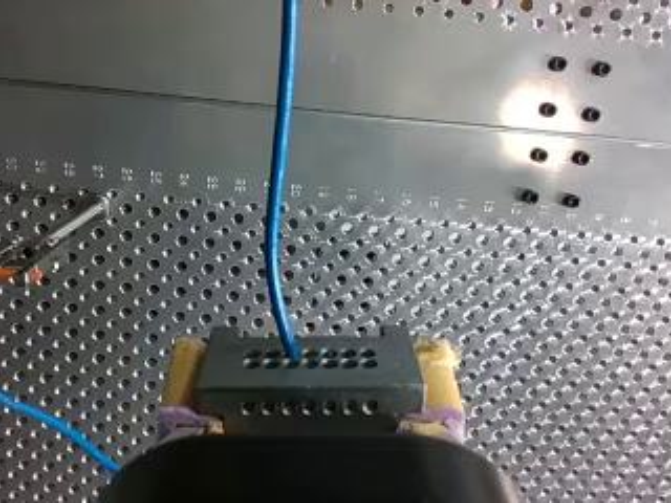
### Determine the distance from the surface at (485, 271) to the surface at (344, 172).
12.9 centimetres

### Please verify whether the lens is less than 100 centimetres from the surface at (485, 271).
Yes

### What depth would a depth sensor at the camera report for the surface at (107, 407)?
48.9 centimetres

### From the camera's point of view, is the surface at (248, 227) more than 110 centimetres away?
No

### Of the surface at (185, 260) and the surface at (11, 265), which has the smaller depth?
The surface at (11, 265)

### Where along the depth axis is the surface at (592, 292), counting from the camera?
48.6 centimetres

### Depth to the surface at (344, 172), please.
45.0 centimetres

